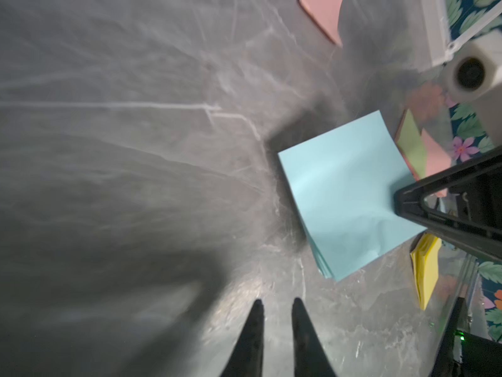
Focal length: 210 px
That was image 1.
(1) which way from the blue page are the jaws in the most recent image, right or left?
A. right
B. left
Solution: B
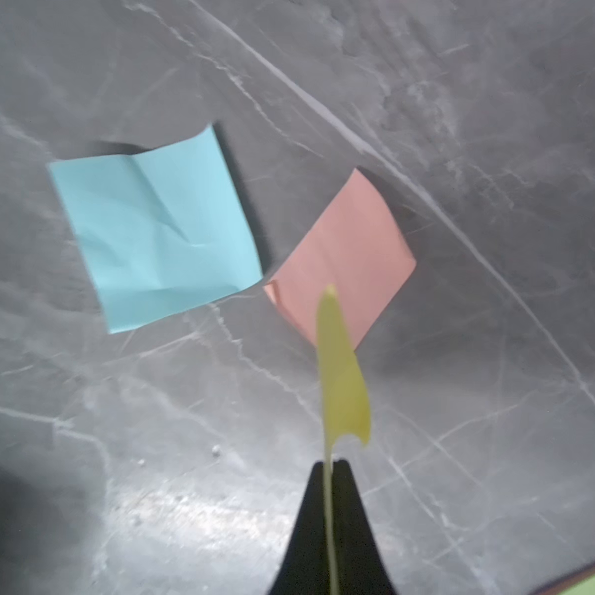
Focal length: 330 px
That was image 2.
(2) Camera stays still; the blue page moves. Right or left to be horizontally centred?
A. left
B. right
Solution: B
